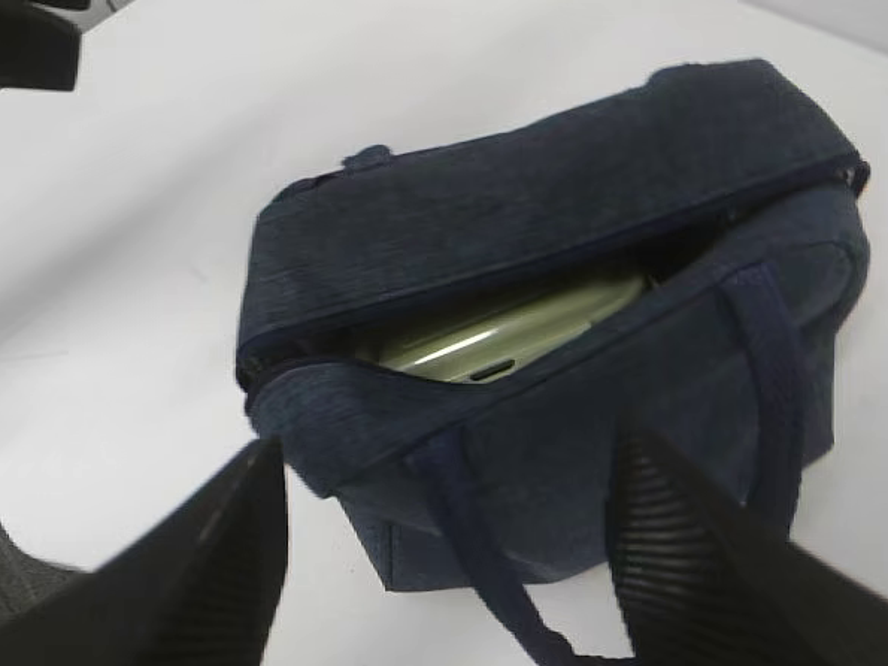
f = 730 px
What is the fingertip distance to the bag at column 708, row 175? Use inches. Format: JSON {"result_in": 6.8}
